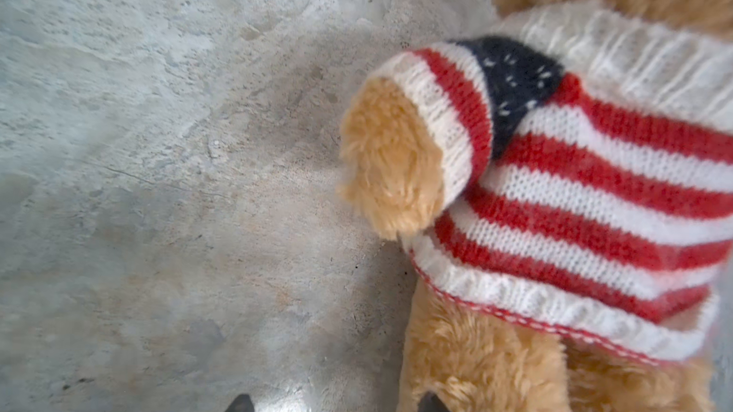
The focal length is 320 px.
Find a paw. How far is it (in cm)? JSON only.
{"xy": [390, 152], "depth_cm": 9.0}
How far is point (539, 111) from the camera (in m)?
0.10
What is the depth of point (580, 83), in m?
0.09
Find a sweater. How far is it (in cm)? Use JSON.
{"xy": [621, 134], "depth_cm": 9.4}
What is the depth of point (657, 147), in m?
0.09
